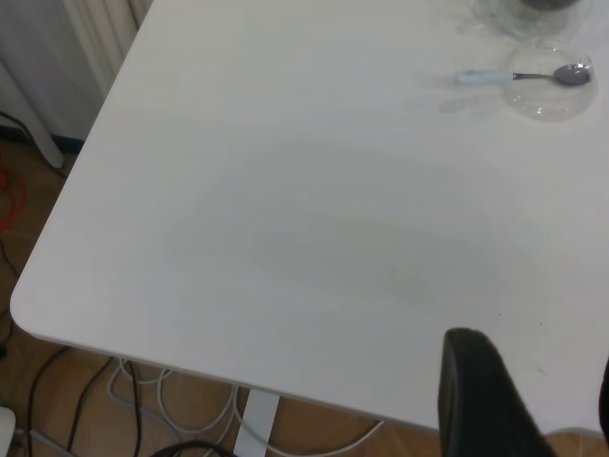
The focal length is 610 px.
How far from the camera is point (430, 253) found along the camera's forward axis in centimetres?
50.6

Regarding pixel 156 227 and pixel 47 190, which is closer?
pixel 156 227

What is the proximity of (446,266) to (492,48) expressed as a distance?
23.6cm

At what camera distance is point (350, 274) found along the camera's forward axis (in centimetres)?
50.1

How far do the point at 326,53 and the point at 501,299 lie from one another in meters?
0.29

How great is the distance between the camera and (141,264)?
1.685ft

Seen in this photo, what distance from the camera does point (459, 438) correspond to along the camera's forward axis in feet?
0.29

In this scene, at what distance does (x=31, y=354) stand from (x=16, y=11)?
0.77 meters

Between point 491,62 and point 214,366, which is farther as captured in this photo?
point 491,62

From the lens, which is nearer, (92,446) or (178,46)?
(178,46)

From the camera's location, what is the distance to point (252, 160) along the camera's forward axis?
55.3 cm

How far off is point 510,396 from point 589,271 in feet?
1.45

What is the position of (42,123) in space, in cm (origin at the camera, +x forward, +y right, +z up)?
(137.6, -57.8, 23.3)

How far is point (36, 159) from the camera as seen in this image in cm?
162.8

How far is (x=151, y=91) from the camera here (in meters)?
0.59

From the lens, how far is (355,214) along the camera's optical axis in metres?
0.53

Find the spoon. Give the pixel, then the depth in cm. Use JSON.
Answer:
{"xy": [523, 75], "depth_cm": 57.7}

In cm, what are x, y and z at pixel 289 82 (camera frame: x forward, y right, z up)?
(58.8, -1.5, 14.0)
